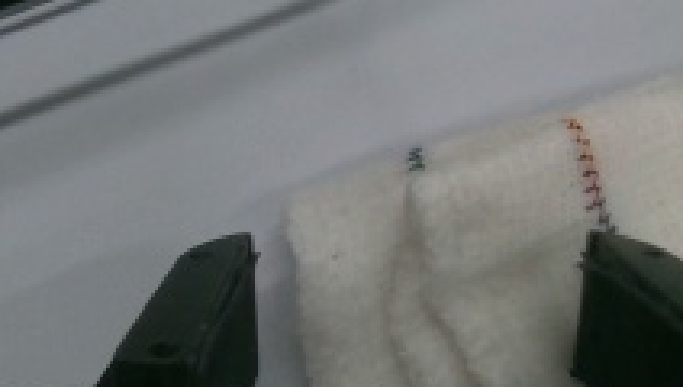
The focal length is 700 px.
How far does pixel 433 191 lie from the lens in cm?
11.3

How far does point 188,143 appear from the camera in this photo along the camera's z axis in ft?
0.426

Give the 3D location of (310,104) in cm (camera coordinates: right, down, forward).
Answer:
(-0.6, -1.7, 13.8)

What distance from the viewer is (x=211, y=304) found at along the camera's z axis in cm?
7.8

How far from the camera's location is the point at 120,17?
14.2 cm

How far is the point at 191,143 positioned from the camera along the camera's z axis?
130 mm

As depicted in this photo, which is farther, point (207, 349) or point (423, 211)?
point (423, 211)

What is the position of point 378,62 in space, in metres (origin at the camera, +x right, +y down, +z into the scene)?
(0.008, -0.026, 0.146)

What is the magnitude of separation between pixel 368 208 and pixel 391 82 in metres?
0.034

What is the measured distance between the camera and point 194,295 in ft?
0.263

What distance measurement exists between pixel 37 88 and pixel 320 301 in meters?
0.067

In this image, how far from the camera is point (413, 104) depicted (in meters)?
0.141

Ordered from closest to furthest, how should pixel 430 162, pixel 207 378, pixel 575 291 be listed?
pixel 207 378 < pixel 575 291 < pixel 430 162

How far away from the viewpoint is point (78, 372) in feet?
0.350

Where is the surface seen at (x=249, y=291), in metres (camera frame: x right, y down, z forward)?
(-0.012, 0.013, 0.091)

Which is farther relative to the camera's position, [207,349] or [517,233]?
[517,233]

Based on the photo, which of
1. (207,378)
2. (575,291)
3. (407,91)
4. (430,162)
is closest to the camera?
(207,378)

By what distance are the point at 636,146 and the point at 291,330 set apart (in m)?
0.067

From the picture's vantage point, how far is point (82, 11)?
0.142 metres

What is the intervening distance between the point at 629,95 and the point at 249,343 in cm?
8.4

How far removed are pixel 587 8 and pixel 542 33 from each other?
0.015 m

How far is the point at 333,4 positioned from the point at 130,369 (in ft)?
0.342

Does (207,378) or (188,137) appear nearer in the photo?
(207,378)
